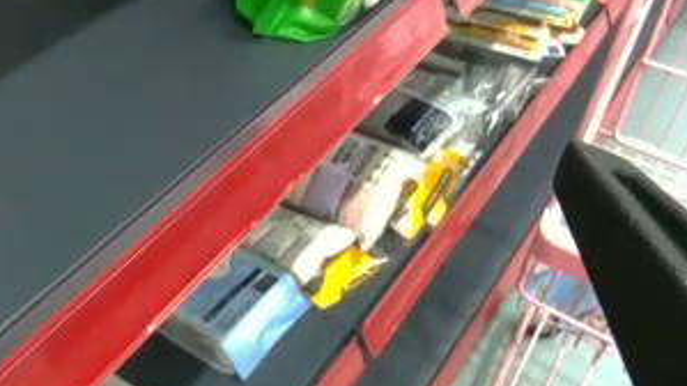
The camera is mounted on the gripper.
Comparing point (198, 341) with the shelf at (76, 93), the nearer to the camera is the shelf at (76, 93).
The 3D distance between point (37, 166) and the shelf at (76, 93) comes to 2.5 in.
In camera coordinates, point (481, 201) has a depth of 41.7 in.
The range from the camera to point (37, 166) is 14.1 in.
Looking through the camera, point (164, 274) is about 13.6 in away.
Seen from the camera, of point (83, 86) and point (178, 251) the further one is point (83, 86).
